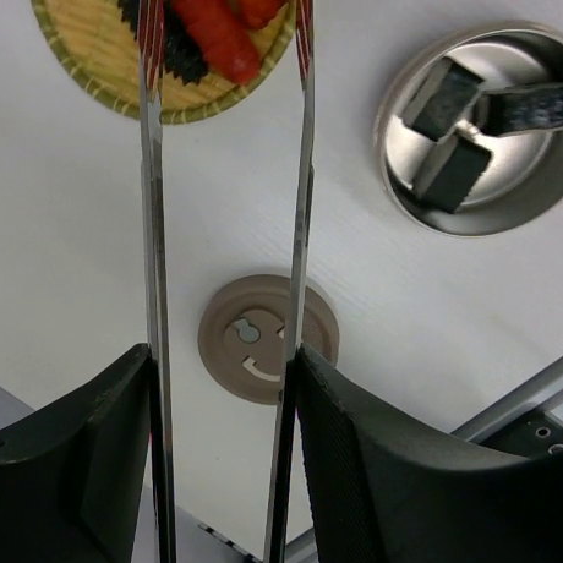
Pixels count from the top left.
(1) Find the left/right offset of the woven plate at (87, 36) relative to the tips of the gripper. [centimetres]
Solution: 9.0 centimetres left.
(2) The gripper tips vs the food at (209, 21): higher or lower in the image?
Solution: Lower.
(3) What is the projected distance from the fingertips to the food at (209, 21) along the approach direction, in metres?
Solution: 0.216 metres.
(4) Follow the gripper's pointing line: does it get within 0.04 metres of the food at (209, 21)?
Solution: Yes.
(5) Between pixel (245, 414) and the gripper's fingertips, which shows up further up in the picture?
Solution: The gripper's fingertips.
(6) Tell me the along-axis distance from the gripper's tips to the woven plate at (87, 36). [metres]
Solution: 0.251 metres.
